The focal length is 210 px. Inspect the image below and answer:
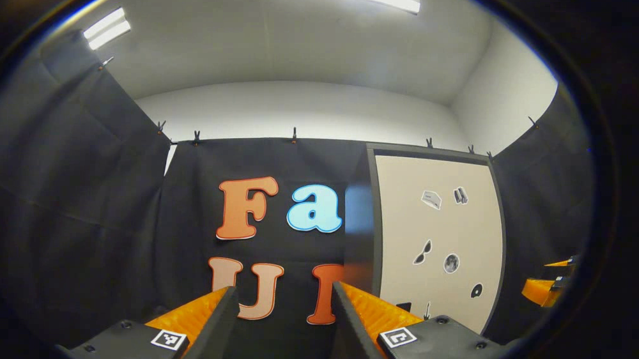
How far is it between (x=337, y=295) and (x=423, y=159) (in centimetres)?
43.2

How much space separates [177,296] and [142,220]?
0.409 metres

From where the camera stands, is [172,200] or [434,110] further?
[434,110]

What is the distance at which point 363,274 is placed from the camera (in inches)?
15.20

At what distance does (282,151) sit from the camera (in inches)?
39.24

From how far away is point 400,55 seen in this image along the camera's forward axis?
1.498 meters

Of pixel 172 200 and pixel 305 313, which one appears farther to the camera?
pixel 172 200

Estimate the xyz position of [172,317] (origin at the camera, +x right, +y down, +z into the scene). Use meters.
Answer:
(-0.076, 0.086, 0.064)

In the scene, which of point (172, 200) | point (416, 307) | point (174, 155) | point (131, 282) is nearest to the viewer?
point (416, 307)

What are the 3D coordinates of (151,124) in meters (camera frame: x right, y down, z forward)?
(-0.770, -0.323, 0.688)

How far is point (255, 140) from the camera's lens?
1023 mm

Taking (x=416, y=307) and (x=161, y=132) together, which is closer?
(x=416, y=307)

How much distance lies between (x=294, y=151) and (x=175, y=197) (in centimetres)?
63.9

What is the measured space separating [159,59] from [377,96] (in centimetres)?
235.1

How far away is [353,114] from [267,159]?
1.140 metres

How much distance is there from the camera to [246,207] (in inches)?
32.01

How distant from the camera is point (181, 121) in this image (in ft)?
4.994

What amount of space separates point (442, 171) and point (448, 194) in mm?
66

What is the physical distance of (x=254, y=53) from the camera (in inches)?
59.59

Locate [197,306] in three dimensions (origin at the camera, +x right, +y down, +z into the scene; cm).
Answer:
(-7.1, 8.8, 8.4)

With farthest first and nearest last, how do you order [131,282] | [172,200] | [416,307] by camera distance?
[172,200]
[131,282]
[416,307]

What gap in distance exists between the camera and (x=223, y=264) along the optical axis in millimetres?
681

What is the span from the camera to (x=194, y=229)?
744 mm
